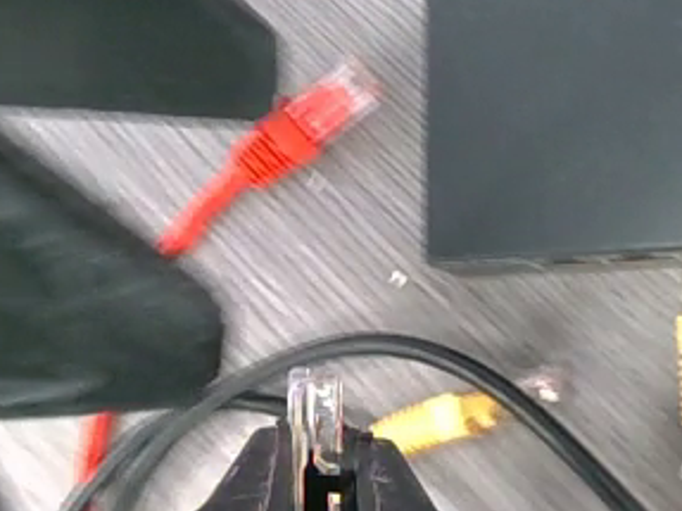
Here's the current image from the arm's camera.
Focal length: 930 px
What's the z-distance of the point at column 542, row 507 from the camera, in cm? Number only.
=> 20.0
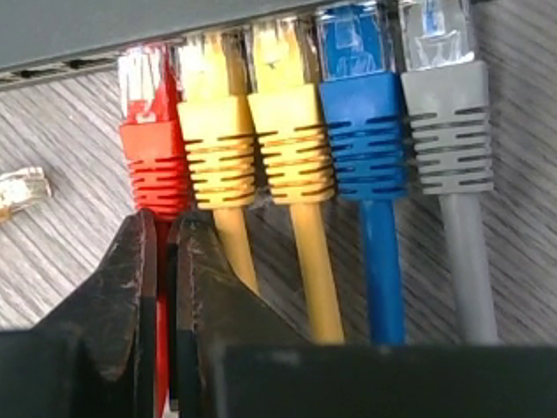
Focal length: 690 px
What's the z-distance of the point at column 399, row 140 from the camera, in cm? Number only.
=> 12.6
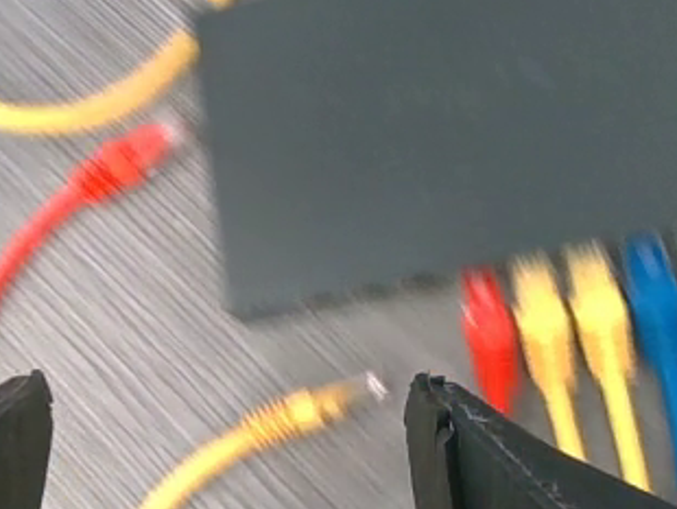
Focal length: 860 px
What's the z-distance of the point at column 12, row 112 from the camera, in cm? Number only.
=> 29.7
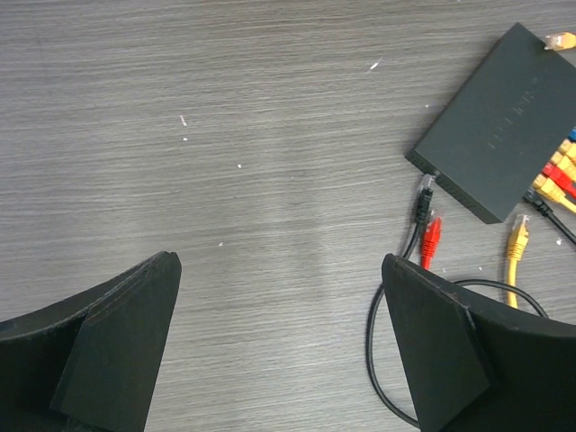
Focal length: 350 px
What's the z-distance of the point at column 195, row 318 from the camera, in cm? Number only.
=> 30.8
